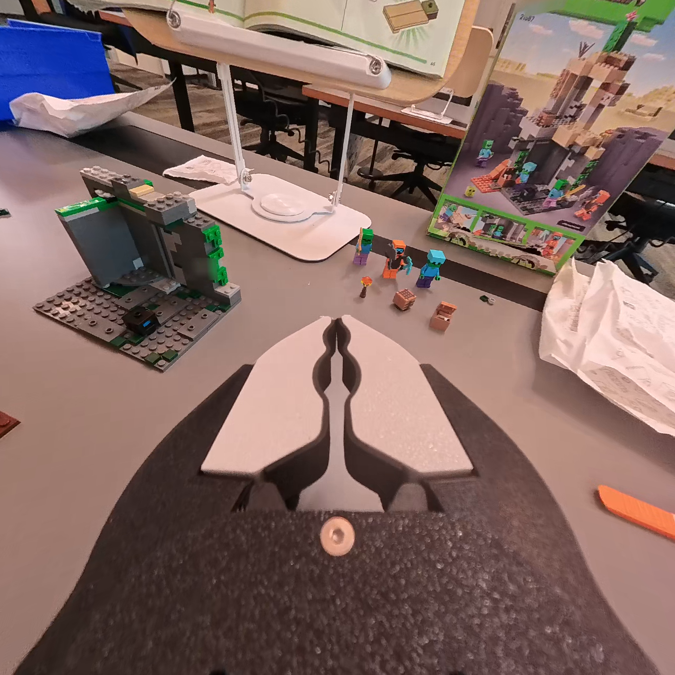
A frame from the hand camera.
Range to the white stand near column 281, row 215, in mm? I'd say 381 millimetres.
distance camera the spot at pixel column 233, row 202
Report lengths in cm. Roughly 39.4 centimetres from the viewpoint.
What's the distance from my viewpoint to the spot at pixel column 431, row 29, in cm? The spot at pixel column 431, row 29 sits about 25.2 centimetres away.
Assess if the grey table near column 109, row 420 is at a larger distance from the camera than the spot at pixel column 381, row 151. No
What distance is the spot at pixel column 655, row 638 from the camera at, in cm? It's roughly 15.0 centimetres from the lens.
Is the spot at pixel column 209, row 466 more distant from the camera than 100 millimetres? No
